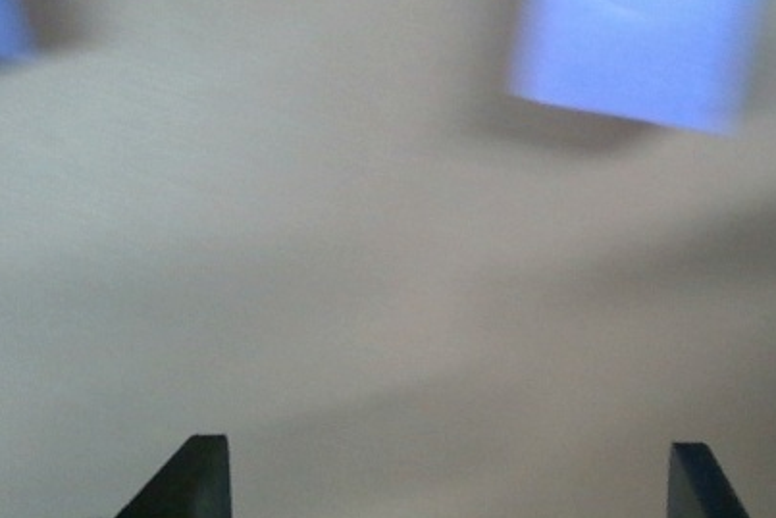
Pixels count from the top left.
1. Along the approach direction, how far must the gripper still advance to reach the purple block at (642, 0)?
The purple block at (642, 0): 6.2 centimetres.
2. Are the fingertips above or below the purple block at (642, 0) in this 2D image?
The fingertips appear below the purple block at (642, 0) in the 2D image.
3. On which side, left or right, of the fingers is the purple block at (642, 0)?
Hmm, right.
